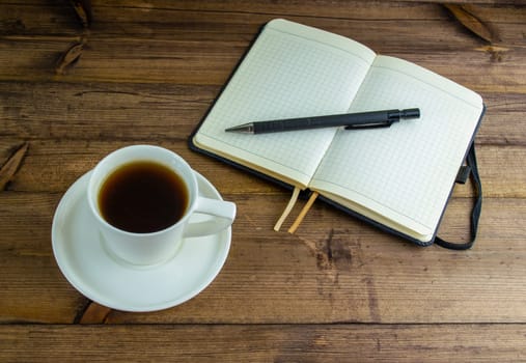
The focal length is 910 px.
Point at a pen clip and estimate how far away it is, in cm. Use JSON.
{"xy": [371, 124], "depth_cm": 66.9}
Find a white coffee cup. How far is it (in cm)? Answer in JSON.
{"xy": [164, 236], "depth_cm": 55.6}
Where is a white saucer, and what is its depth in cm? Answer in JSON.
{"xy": [130, 278], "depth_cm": 58.7}
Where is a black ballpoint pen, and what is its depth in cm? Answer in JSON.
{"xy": [329, 122], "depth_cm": 66.1}
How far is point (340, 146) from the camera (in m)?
0.66
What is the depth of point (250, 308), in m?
0.61
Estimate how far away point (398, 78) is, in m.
0.69
